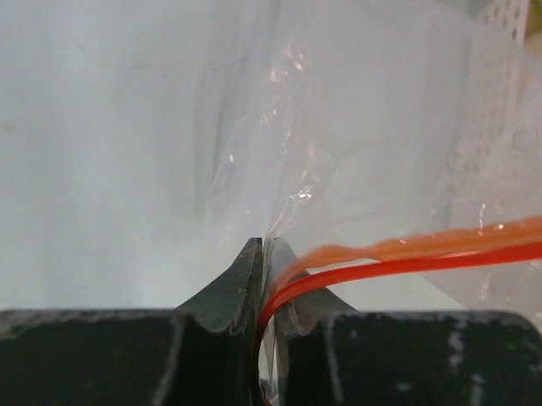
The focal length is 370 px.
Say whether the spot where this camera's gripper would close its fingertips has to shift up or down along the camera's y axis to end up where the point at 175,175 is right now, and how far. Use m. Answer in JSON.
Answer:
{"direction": "up", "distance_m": 0.046}

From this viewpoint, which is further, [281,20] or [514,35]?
[281,20]

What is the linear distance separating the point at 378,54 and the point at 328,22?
0.06m

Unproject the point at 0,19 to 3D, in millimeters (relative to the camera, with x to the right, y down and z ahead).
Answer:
(-256, -174, 341)

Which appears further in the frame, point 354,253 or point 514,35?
point 354,253

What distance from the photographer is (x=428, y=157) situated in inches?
14.11

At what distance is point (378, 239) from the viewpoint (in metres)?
0.36

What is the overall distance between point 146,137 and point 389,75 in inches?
9.54

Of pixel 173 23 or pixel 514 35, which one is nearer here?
pixel 514 35

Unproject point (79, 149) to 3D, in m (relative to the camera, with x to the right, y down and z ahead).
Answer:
(-0.187, -0.052, 0.352)

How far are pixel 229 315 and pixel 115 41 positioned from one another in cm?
35.3

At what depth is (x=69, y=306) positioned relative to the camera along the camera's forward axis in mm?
362

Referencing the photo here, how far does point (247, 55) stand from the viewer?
0.35 meters

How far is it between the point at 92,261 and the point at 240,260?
11.59 inches

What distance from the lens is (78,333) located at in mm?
33

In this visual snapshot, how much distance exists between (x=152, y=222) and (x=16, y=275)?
5.76 inches

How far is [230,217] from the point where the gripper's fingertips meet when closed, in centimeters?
21.4

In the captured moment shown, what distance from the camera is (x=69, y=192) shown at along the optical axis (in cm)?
35.4

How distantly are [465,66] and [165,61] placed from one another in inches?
11.43

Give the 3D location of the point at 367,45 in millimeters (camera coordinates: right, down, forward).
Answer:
(92, -152, 350)

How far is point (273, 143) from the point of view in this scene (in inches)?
13.97

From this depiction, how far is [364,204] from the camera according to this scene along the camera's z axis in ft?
1.18

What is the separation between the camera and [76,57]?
1.133 ft

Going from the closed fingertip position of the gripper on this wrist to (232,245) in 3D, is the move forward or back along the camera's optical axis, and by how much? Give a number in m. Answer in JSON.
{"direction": "forward", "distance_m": 0.212}

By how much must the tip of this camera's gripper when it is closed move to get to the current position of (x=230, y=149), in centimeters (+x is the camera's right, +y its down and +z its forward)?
(-3.7, -7.1, 20.5)
